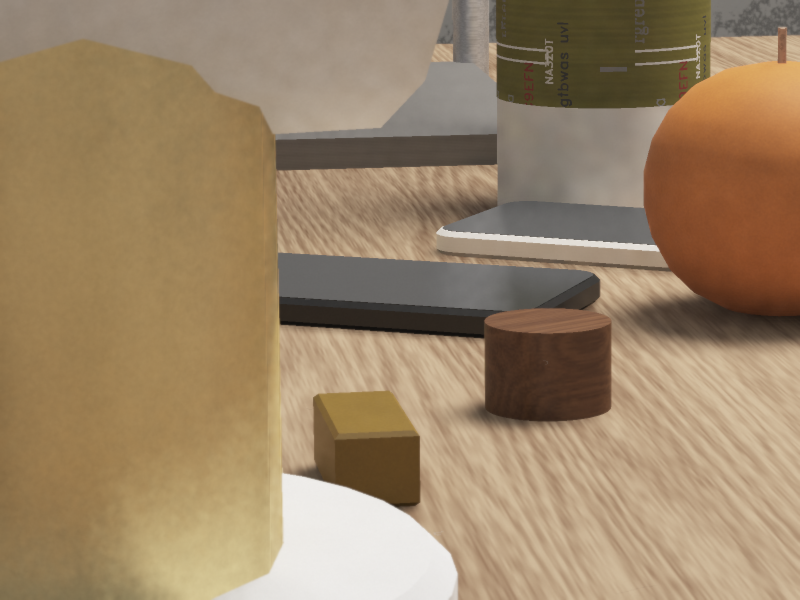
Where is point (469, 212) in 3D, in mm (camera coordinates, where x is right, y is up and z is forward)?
(25, 31, 1054)

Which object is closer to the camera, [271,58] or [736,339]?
[271,58]

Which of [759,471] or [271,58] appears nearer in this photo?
[271,58]

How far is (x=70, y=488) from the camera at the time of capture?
45.3cm

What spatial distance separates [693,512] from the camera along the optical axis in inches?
25.60

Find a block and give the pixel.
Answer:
(367,445)

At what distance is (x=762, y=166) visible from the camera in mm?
824

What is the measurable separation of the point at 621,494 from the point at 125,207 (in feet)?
0.798

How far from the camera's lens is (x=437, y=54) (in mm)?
1561

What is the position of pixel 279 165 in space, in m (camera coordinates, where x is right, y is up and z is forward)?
(-0.047, 0.053, 1.159)

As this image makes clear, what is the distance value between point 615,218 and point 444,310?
162 millimetres

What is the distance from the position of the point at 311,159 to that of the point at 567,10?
0.576ft

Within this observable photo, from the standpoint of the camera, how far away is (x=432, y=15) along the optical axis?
457mm

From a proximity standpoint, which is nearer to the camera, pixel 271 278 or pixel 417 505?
pixel 271 278

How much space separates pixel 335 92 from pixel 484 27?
950 mm

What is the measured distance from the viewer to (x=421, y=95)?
1.289m

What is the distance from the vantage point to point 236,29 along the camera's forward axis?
0.447 metres

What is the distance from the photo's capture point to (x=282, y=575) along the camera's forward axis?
481 millimetres
